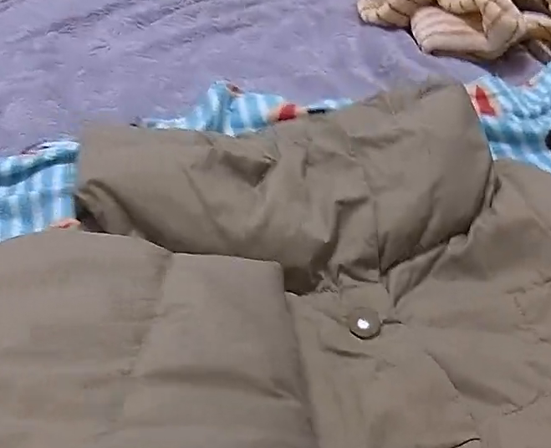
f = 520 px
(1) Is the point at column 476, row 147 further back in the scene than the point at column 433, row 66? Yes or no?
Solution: no
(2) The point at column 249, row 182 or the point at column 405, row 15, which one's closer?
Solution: the point at column 249, row 182
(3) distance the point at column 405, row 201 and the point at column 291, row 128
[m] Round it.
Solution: around 0.08 m
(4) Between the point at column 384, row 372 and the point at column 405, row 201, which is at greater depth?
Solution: the point at column 405, row 201
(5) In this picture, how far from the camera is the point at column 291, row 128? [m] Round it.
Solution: around 0.29 m
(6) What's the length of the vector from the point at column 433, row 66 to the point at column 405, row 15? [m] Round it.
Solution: around 0.11 m
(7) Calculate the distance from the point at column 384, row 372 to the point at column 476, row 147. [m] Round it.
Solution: around 0.16 m
